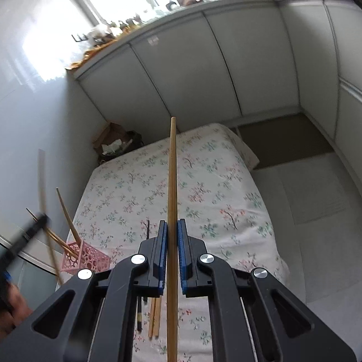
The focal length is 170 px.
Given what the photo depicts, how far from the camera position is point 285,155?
2.393ft

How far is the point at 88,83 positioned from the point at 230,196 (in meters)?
0.99

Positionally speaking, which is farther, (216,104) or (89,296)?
(216,104)

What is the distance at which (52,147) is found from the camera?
1.968ft

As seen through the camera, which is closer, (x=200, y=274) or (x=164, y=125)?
(x=200, y=274)

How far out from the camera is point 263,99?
821 mm

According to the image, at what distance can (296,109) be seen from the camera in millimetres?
820

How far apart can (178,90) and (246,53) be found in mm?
426

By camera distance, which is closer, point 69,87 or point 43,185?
point 43,185

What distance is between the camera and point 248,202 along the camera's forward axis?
0.34m

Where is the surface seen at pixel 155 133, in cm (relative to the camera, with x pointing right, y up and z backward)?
(-16.1, 29.8, -105.6)

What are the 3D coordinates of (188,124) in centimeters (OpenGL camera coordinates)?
(4.3, 33.7, -99.5)

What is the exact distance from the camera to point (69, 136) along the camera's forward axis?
0.71 meters

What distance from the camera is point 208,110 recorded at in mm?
913

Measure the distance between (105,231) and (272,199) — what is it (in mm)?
623

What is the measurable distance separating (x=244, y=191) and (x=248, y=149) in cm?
34.6

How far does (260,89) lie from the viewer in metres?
0.78
